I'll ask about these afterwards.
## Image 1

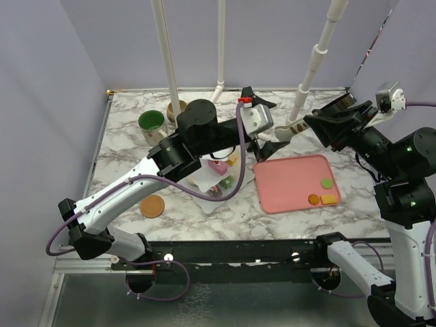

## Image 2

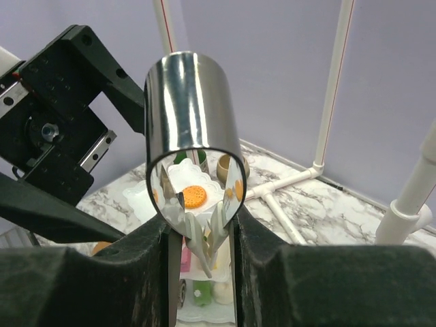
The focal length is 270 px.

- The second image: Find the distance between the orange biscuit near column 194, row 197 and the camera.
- The orange biscuit near column 194, row 197 lies at roughly 46.0 centimeters from the camera.
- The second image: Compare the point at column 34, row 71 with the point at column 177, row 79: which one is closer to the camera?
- Of the point at column 34, row 71 and the point at column 177, row 79, the one in front from the camera's view is the point at column 177, row 79.
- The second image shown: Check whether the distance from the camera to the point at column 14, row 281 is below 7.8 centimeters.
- Yes
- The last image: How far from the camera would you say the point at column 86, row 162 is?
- The camera is separated from the point at column 86, row 162 by 23.5 centimeters.
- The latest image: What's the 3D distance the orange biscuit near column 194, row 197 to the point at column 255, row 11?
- The distance from the orange biscuit near column 194, row 197 to the point at column 255, row 11 is 56.0 centimeters.
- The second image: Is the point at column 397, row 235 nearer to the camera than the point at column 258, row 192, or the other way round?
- Between the point at column 258, row 192 and the point at column 397, row 235, the one that comes first in depth is the point at column 397, row 235.
